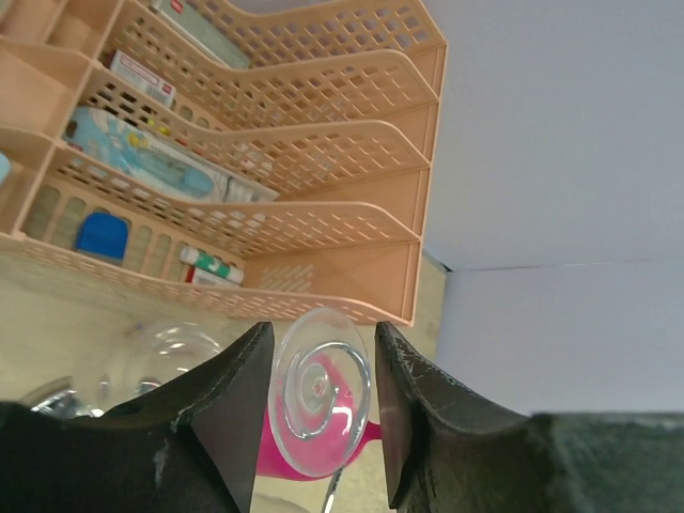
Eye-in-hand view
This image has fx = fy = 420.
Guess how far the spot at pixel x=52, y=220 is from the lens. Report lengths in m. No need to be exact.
Its depth is about 0.39 m.

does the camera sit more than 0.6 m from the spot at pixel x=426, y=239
yes

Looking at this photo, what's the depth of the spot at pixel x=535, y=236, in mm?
820 mm or so.

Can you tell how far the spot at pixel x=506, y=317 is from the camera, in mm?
Looks like 931 mm.

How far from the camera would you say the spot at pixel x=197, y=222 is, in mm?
Close to 445 mm.

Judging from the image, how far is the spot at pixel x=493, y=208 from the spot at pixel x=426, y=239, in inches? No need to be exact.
Roughly 8 in in a straight line.

